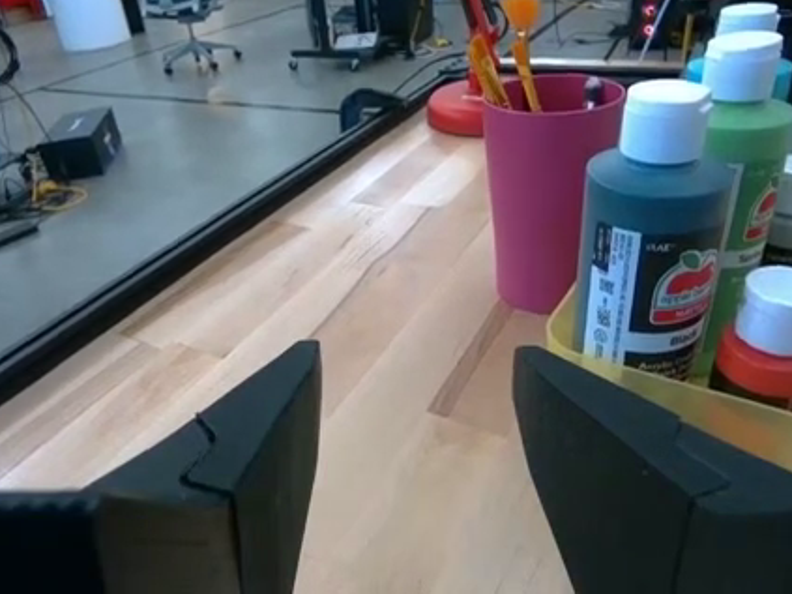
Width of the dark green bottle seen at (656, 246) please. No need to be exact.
5 cm.
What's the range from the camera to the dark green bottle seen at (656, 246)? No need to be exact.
21 cm.
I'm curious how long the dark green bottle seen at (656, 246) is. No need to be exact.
11 cm.
